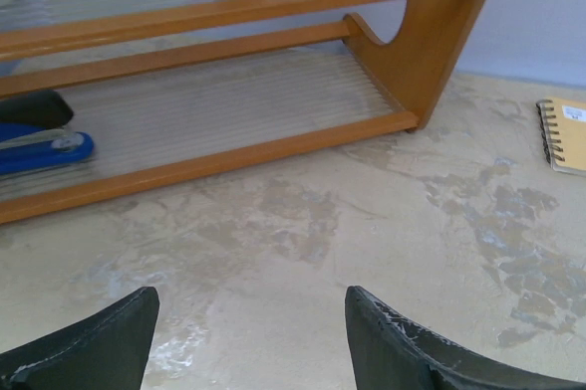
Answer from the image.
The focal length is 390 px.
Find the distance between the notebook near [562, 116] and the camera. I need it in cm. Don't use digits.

forty-one centimetres

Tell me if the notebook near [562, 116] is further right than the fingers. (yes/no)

yes

